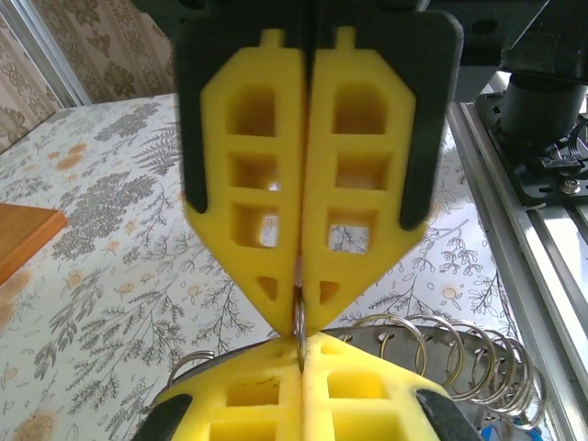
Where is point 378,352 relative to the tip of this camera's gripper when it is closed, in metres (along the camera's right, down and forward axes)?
(0.048, 0.045, 0.122)

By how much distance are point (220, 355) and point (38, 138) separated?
1.973ft

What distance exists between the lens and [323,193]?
0.236 feet

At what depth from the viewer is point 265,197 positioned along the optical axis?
0.074m

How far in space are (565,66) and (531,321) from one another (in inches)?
7.74

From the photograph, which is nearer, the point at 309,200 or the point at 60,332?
the point at 309,200

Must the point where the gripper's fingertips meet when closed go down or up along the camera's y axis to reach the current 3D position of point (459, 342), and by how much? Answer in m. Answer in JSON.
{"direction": "down", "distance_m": 0.031}

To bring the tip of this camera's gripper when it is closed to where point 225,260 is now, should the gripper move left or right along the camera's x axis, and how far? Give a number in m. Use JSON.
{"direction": "left", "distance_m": 0.018}

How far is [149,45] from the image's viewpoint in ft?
2.178

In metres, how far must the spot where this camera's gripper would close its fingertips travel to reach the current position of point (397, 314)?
0.174

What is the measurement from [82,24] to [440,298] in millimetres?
766

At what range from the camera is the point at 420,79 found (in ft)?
0.211

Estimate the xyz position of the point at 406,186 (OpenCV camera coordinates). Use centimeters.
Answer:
(2.1, -0.7, 6.9)

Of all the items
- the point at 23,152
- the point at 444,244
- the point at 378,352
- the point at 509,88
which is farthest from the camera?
the point at 23,152

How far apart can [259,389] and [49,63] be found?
85.0cm

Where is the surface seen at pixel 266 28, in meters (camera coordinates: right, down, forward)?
(-0.006, -0.037, 0.068)

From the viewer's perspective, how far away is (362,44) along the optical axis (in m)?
0.065

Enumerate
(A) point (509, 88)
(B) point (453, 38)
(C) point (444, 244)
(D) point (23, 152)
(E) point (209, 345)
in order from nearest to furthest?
(B) point (453, 38)
(E) point (209, 345)
(C) point (444, 244)
(A) point (509, 88)
(D) point (23, 152)

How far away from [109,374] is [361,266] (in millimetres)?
257

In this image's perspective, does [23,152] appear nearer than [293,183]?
No

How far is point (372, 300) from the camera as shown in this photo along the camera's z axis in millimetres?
263

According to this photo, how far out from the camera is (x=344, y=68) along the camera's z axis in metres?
0.066

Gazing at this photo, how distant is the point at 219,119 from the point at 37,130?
759 mm

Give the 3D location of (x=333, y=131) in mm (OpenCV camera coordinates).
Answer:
(7, -18, 72)

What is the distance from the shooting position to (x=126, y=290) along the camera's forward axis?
316mm

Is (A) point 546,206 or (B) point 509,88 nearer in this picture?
(A) point 546,206

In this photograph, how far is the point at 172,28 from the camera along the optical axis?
0.307 feet
